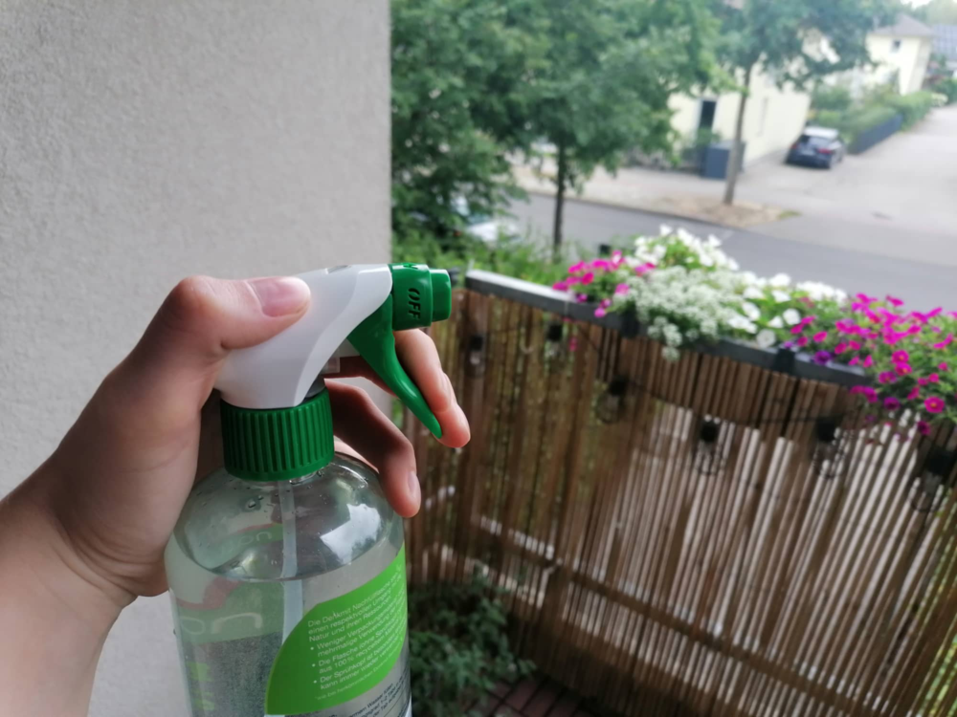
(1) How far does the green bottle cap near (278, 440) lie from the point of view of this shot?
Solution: Around 26.8cm.
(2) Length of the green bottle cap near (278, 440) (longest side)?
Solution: Around 3.5cm.
